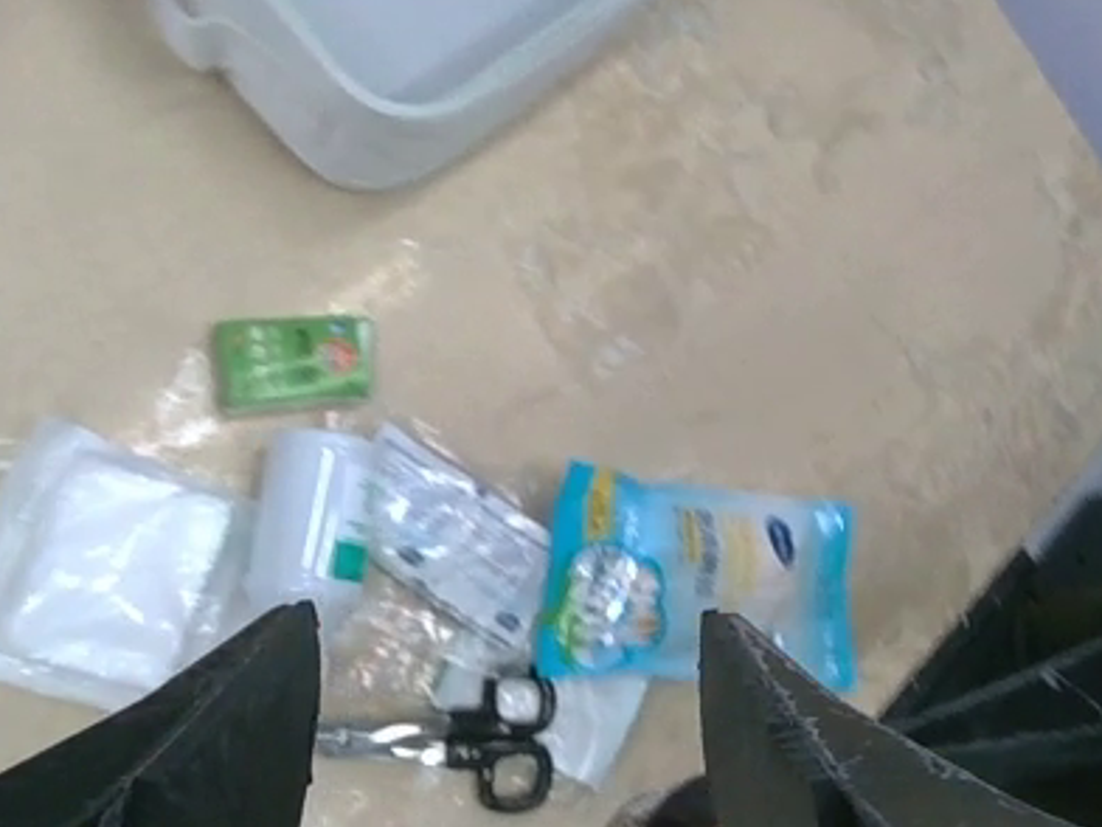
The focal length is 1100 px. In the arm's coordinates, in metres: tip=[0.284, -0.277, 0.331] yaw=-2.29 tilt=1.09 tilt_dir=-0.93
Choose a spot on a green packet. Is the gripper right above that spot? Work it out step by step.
Green packet: at (293, 358)
Going straight down, the gripper lands at: (230, 657)
Error right in the image: about 0.016 m
Error up in the image: about 0.119 m
Image right, in the arm's axes = (cos(yaw), sin(yaw)) = (cos(-2.29), sin(-2.29)) = (-0.659, -0.752)
Image up, in the arm's axes = (-sin(yaw), cos(yaw)) = (0.752, -0.659)
Move = error right * image right + error up * image up = 0.016 * (-0.659, -0.752) + 0.119 * (0.752, -0.659) = (0.079, -0.090) m
Target = tip + move = (0.284, -0.277) + (0.079, -0.090) = (0.363, -0.367) m
Length of the move = sqrt(0.079^2 + (-0.090)^2) = 0.120 m
Lined up (within 0.02 m)? 0.120 >= 0.02, so no
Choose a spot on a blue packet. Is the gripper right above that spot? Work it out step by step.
Blue packet: at (704, 575)
Going straight down, the gripper lands at: (230, 657)
Error right in the image: about 0.207 m
Error up in the image: about 0.039 m
Image right, in the arm's axes = (cos(yaw), sin(yaw)) = (cos(-2.29), sin(-2.29)) = (-0.659, -0.752)
Image up, in the arm's axes = (-sin(yaw), cos(yaw)) = (0.752, -0.659)
Move = error right * image right + error up * image up = 0.207 * (-0.659, -0.752) + 0.039 * (0.752, -0.659) = (-0.107, -0.181) m
Target = tip + move = (0.284, -0.277) + (-0.107, -0.181) = (0.177, -0.458) m
Length of the move = sqrt((-0.107)^2 + (-0.181)^2) = 0.210 m
Lined up (within 0.02 m)? 0.210 >= 0.02, so no
